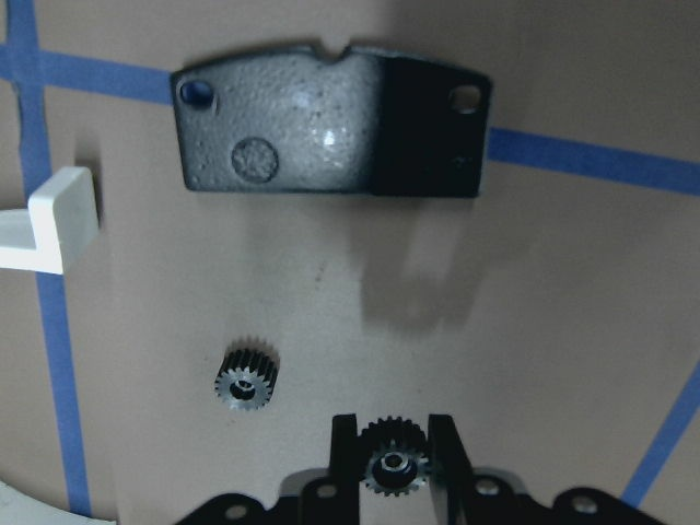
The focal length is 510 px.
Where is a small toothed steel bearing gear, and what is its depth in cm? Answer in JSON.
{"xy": [244, 385], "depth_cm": 19.1}
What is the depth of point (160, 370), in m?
0.199
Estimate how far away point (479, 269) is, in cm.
17.3
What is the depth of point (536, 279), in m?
0.174
